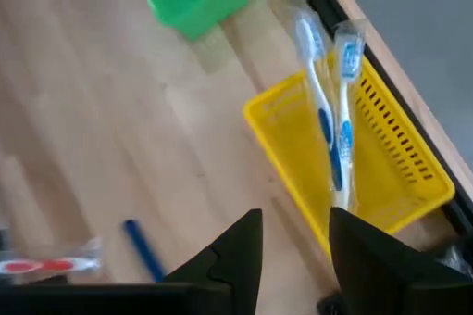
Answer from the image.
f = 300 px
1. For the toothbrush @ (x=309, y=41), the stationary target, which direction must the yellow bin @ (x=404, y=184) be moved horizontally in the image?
left
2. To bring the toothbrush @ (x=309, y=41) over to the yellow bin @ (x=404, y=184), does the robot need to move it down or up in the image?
down
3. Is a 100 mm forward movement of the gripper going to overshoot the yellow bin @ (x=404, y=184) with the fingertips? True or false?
false
